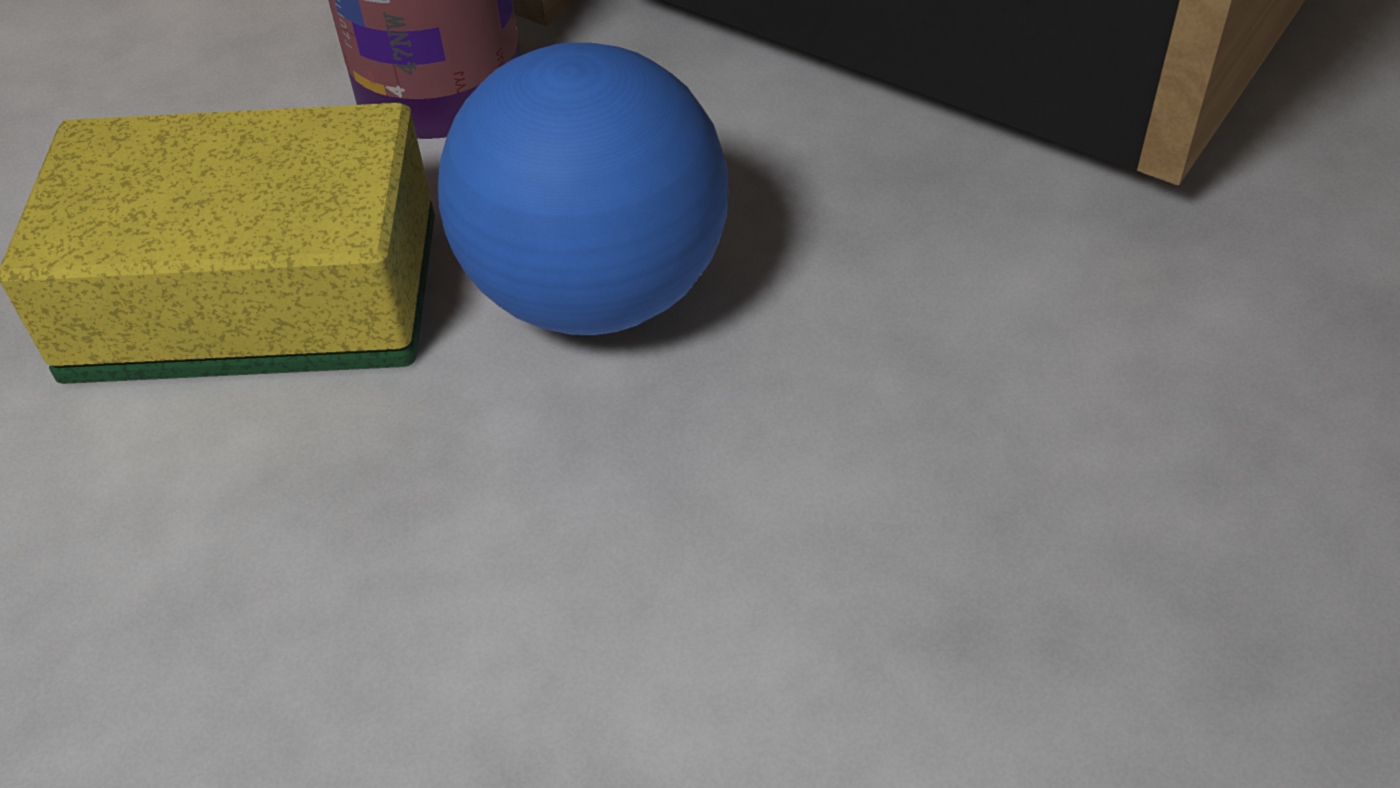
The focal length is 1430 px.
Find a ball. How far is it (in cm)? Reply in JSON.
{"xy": [583, 188], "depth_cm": 32.4}
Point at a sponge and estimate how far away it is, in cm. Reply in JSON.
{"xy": [225, 244], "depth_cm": 34.5}
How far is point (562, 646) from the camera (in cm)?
31.5
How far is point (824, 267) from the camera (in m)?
0.390
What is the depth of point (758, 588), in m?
0.323
